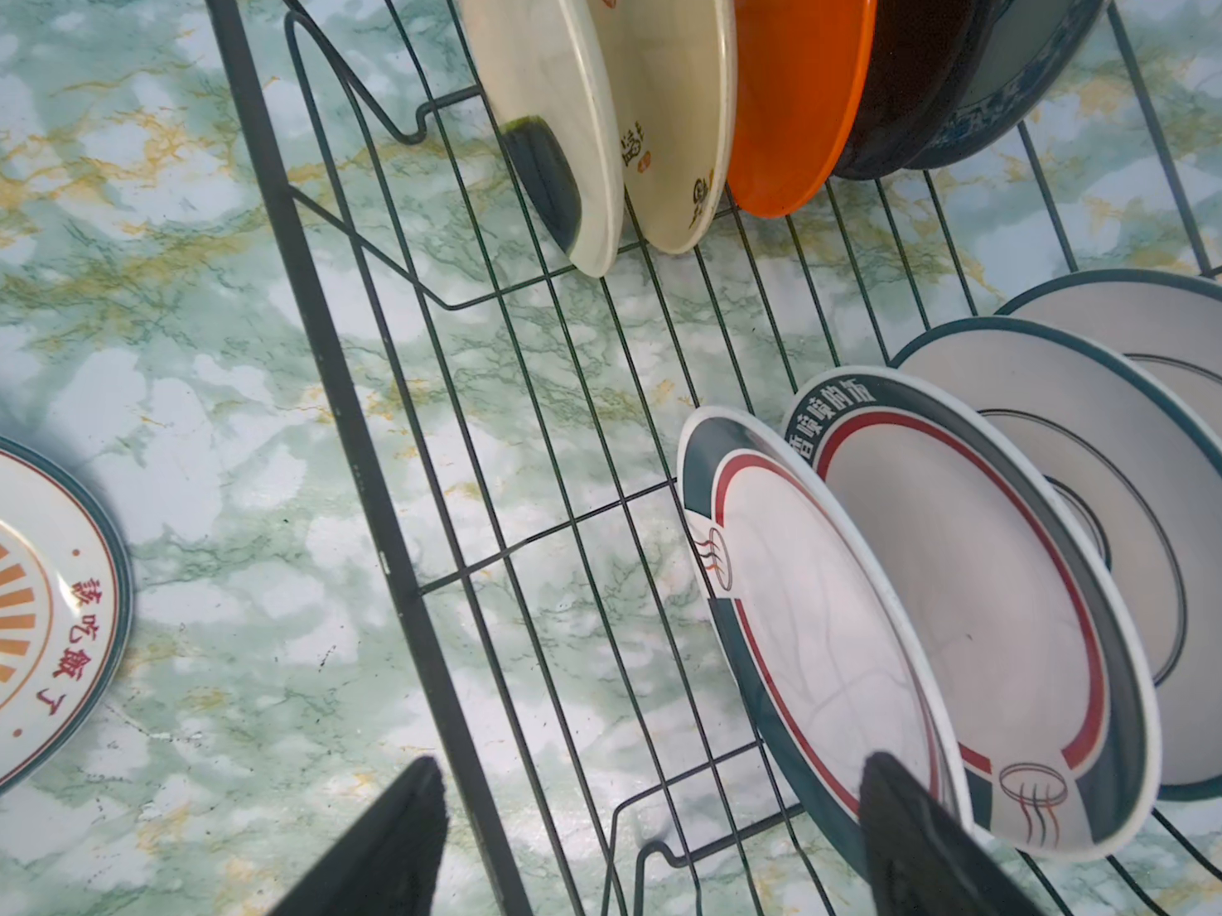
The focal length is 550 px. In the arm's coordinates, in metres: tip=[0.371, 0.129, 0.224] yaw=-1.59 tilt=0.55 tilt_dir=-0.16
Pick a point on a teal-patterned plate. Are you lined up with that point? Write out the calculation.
Teal-patterned plate: pixel (1015, 79)
Spot straight below the gripper: (604, 605)
Offset right in the picture ≈ 0.158 m
Offset up in the picture ≈ 0.212 m
Picture right, in the arm's axes = (cos(yaw), sin(yaw)) = (cos(-1.59), sin(-1.59)) = (-0.019, -1.000)
Picture up, in the arm's axes = (-sin(yaw), cos(yaw)) = (1.000, -0.019)
Move = offset right × picture right + offset up × picture up = 0.158 × (-0.019, -1.000) + 0.212 × (1.000, -0.019) = (0.209, -0.162) m
Target = tip + move = (0.371, 0.129) + (0.209, -0.162) = (0.580, -0.033) m
Distance to move = √(0.209² + (-0.162)²) = 0.264 m
Lined up (within 0.02 m)? 0.264 ≥ 0.02, so no
